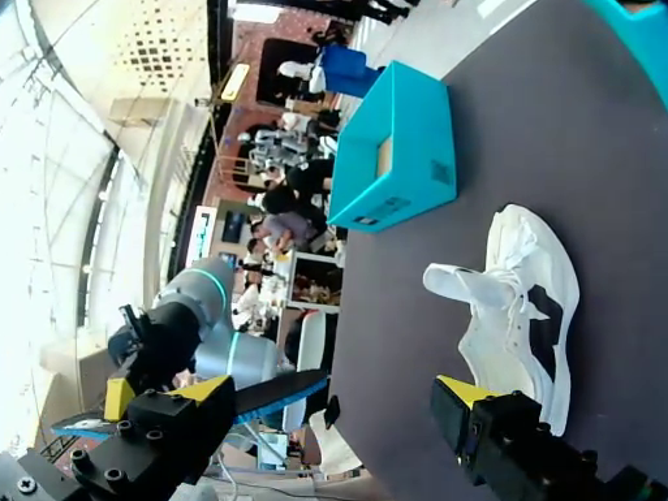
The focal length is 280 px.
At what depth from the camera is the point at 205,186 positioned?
635.8cm

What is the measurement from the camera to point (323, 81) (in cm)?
277.8

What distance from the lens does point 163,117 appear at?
16.118ft

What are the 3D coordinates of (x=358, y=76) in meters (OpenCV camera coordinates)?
(0.275, -2.004, 2.668)

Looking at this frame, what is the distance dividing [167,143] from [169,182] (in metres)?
0.972

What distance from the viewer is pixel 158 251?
5571 mm

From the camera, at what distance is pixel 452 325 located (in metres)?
0.415

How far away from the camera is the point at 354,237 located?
3.116ft

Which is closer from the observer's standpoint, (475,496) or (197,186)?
(475,496)

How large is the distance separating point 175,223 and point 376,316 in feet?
22.566

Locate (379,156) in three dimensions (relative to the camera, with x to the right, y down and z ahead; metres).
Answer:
(0.143, -0.301, 0.831)

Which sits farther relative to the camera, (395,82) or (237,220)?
(237,220)

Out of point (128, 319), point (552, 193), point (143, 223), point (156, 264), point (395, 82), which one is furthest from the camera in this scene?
point (156, 264)

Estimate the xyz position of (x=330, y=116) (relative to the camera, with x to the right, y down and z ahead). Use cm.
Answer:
(-7.3, -254.2, 474.6)

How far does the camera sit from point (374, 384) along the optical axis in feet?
2.055

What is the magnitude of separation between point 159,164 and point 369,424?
673.7 cm

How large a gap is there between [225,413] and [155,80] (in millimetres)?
7295

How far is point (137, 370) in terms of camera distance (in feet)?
0.620

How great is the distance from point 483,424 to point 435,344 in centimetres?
42.3

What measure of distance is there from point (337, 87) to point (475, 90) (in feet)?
9.629

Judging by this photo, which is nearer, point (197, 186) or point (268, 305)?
point (268, 305)

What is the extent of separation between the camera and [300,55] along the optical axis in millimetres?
5396

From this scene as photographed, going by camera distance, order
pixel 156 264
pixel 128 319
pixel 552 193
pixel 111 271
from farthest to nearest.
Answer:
pixel 156 264 → pixel 111 271 → pixel 552 193 → pixel 128 319
